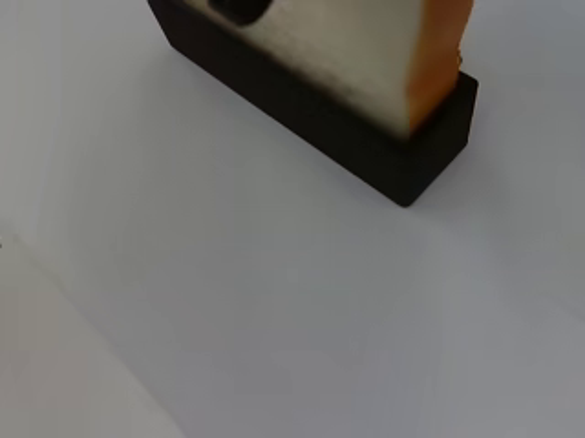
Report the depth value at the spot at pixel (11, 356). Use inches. Looking through the camera, the spot at pixel (11, 356) is about 7.1 inches away.
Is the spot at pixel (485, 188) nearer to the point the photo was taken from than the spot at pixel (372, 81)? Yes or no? No
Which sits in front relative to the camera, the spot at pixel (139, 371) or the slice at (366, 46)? Of the spot at pixel (139, 371) and the slice at (366, 46), nearest the camera position is the slice at (366, 46).
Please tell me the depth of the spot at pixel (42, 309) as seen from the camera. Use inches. The camera sees the spot at pixel (42, 309) at a depth of 7.3 inches.
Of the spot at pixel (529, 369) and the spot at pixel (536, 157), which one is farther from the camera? Of the spot at pixel (536, 157) and the spot at pixel (529, 369), the more distant from the viewpoint is the spot at pixel (536, 157).
